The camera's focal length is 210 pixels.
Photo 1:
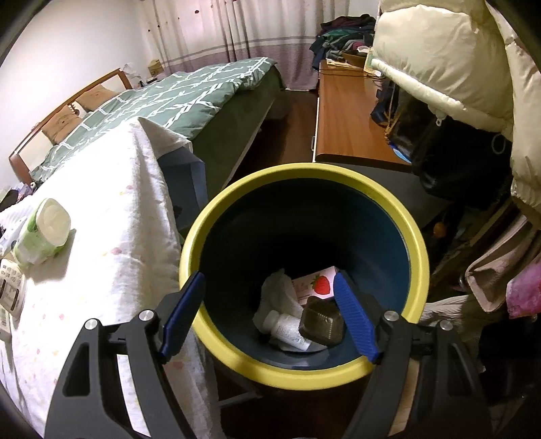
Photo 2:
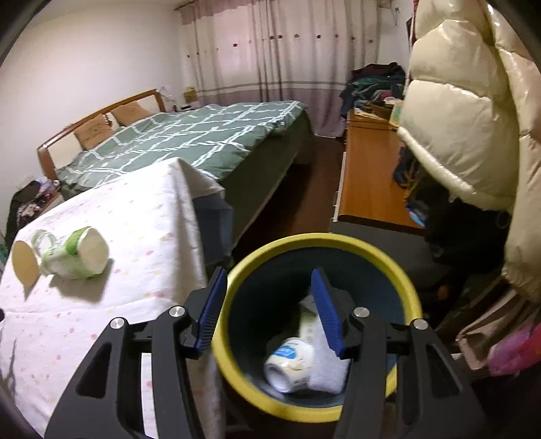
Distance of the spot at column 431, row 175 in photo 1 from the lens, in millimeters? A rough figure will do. 246
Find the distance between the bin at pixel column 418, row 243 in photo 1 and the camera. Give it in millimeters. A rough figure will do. 160
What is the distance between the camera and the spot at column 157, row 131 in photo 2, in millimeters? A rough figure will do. 1603
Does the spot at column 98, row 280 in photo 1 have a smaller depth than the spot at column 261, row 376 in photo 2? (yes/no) yes
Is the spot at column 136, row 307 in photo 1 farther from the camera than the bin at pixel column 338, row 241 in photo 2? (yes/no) no
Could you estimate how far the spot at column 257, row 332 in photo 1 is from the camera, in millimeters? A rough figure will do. 301
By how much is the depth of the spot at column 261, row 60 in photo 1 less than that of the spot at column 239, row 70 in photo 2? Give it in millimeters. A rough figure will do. 971
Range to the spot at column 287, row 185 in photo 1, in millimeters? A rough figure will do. 258
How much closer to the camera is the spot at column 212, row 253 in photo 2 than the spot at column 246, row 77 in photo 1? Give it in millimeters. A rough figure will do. 473
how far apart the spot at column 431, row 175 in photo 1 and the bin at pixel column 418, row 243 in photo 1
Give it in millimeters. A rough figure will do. 170
